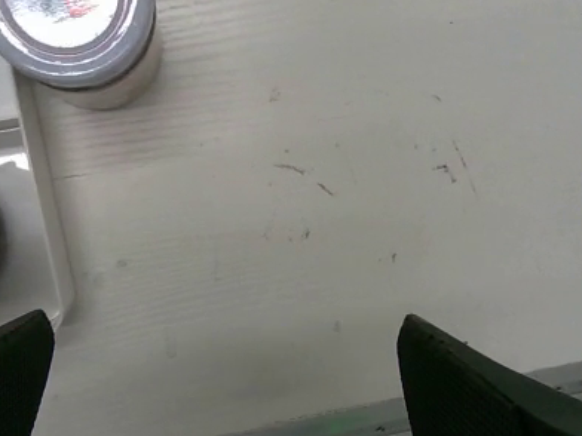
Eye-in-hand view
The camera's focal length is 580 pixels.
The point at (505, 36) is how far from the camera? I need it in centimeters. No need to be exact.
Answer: 33 centimeters
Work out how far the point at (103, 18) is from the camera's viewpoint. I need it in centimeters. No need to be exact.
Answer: 20 centimeters
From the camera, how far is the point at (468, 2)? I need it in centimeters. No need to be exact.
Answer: 33 centimeters
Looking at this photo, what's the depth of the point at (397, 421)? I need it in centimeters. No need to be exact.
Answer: 35 centimeters
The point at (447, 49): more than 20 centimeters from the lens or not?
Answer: Yes
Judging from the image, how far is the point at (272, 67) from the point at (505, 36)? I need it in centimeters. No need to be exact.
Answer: 13 centimeters
